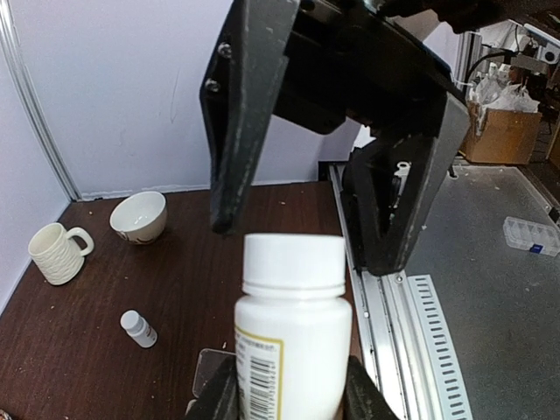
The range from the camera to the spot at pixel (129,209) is 530 millimetres.
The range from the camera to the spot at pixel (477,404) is 266 millimetres.
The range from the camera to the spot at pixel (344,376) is 75 millimetres.
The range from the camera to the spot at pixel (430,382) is 302 millimetres.
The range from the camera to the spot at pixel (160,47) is 491 millimetres.
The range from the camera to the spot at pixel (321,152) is 664 millimetres.
